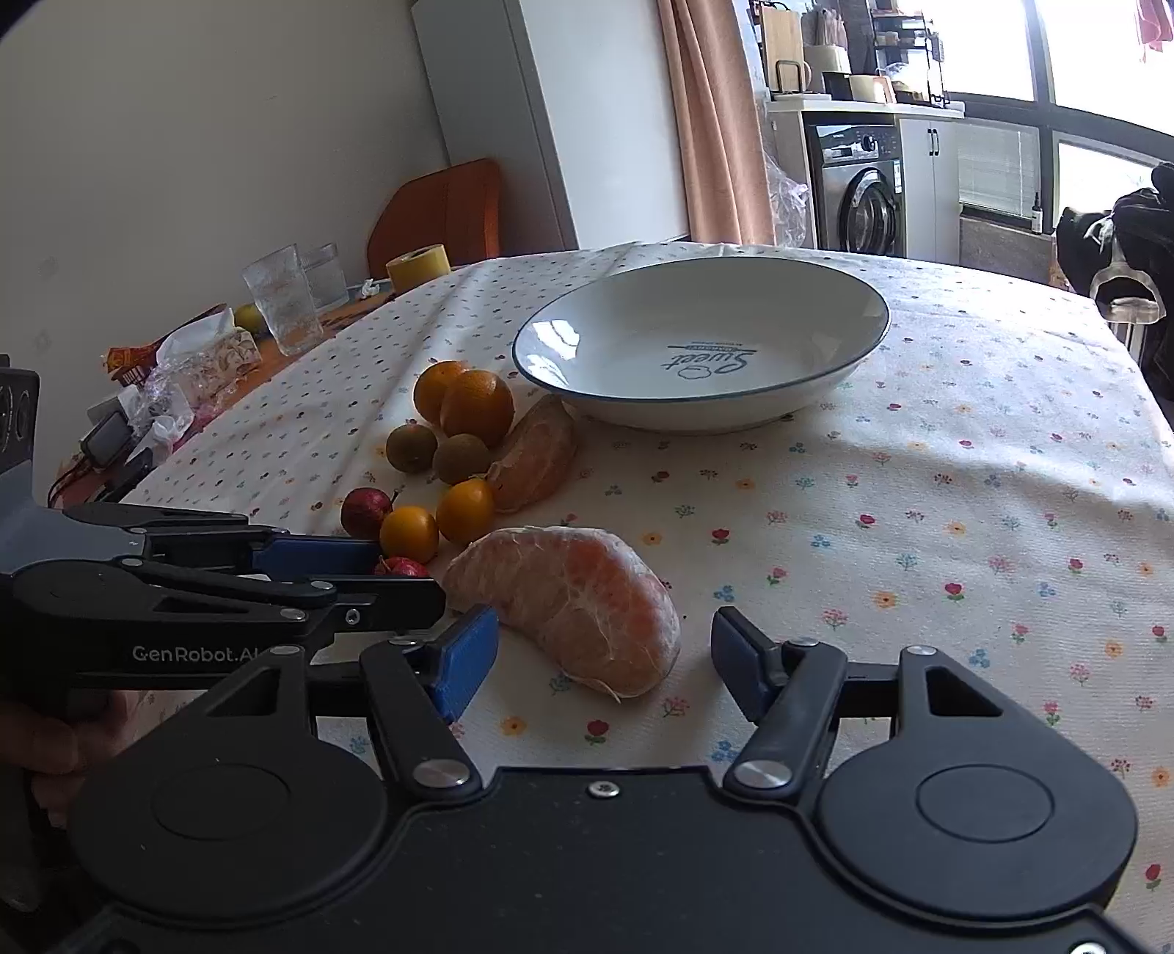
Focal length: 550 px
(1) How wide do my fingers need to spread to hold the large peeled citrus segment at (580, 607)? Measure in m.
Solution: 0.045 m.
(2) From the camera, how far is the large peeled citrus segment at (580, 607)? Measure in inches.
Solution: 6.7 in.
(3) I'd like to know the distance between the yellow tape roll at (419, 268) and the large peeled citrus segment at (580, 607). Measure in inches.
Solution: 23.5 in.
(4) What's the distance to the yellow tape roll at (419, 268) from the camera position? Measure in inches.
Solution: 24.7 in.
